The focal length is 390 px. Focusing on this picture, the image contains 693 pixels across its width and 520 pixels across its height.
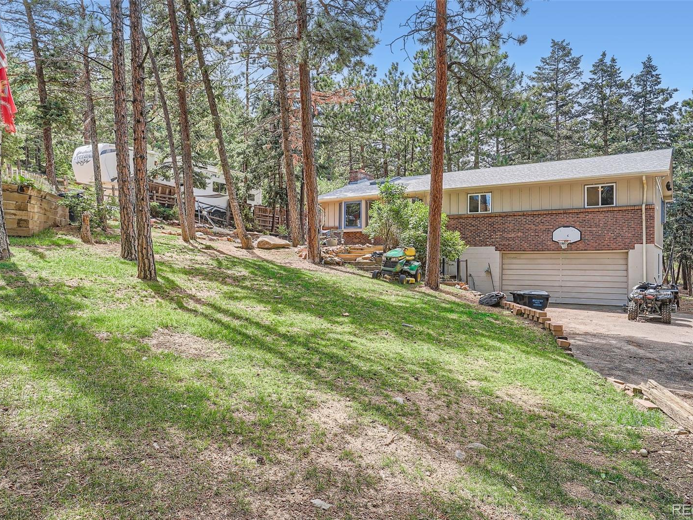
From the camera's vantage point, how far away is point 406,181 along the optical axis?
63.3 ft

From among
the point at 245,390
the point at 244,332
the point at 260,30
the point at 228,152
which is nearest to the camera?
the point at 245,390

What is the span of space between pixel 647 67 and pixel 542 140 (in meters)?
9.82

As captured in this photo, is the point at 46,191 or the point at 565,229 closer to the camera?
the point at 46,191

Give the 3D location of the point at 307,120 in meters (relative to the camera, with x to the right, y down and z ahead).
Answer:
(-1.07, -3.93, 11.06)

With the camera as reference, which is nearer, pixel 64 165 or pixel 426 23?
pixel 426 23

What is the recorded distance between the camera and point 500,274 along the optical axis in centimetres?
1539

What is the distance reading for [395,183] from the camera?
58.4ft

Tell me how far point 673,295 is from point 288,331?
11705mm

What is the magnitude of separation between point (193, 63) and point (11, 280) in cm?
993

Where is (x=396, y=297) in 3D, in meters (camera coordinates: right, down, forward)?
(1.10, 0.83, 8.53)

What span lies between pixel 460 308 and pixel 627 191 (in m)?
9.35

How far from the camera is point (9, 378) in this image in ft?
9.91

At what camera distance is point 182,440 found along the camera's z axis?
2.62 meters

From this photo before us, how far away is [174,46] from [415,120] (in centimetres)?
1475

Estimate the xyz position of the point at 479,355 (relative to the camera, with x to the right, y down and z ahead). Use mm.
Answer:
(1778, 1274, 5151)

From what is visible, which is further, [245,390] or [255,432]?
[245,390]

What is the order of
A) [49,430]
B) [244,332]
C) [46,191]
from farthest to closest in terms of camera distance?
[46,191] → [244,332] → [49,430]

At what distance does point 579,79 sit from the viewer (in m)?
29.5

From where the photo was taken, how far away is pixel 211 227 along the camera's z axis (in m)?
18.6

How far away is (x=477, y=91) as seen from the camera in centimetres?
1045

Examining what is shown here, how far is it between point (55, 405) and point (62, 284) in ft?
11.5

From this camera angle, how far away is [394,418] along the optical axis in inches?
127
